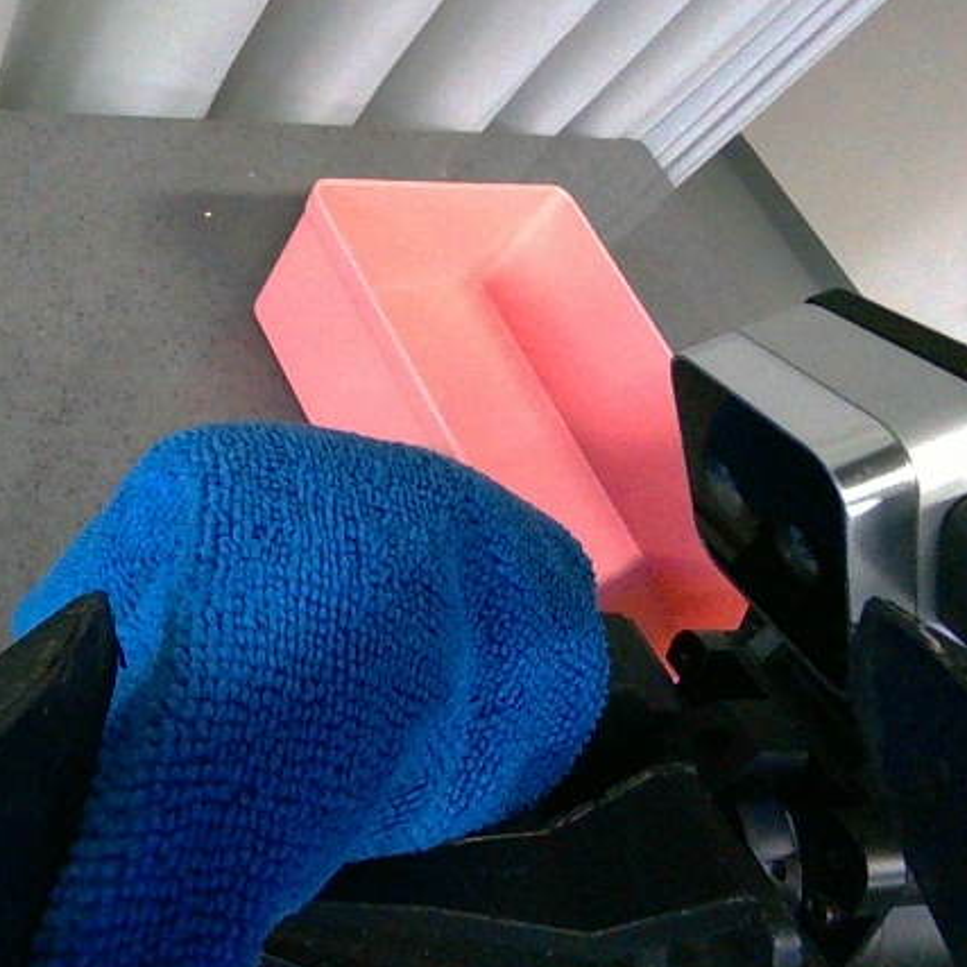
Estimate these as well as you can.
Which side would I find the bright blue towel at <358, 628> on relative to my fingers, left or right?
Left.

